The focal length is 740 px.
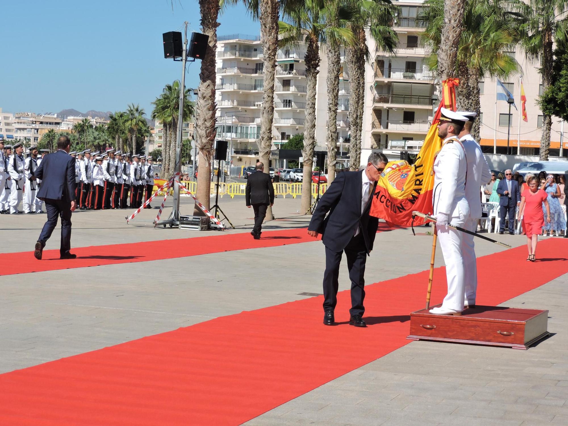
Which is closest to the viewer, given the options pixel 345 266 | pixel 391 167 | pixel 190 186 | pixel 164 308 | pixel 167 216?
pixel 164 308

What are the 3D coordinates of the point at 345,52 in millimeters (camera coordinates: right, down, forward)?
(2872, -7440, 34375)

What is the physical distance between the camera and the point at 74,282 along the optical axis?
33.3 feet

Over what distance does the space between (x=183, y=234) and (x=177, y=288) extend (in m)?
9.20

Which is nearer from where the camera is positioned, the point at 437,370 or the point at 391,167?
the point at 437,370

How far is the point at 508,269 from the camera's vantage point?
1422 cm

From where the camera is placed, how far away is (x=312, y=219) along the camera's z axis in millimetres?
7852

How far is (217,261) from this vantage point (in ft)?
44.3

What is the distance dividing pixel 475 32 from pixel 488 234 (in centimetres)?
1045

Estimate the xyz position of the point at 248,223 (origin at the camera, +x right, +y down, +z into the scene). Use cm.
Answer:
(-115, 36, 2409)

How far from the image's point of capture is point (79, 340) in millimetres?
6719

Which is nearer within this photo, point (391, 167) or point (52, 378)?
point (52, 378)

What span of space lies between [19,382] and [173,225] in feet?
53.3

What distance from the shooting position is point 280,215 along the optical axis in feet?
98.0

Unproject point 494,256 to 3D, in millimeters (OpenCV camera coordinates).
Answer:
(4807, 991, 16922)

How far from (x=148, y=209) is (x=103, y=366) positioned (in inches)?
960

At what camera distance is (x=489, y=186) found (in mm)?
25484

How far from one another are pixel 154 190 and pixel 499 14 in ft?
66.5

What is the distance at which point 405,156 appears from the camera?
34312mm

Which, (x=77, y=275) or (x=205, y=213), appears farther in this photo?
(x=205, y=213)

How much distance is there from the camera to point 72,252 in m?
13.8

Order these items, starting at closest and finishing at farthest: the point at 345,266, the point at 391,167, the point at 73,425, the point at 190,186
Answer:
the point at 73,425 → the point at 345,266 → the point at 391,167 → the point at 190,186

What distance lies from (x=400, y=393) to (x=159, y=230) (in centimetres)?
1542
